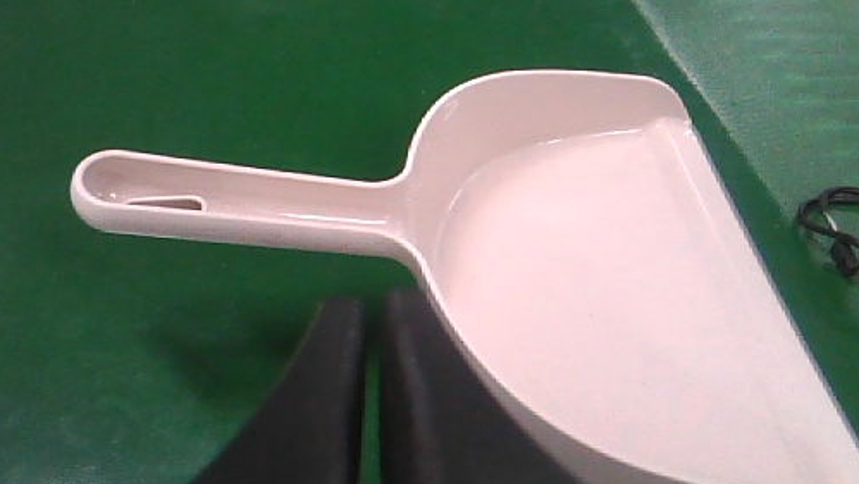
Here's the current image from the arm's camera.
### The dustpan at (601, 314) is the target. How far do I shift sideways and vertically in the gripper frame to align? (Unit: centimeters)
10.3 centimeters right, 13.2 centimeters down.

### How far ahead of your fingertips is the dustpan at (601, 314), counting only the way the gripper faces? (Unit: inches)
About 8.2 inches.

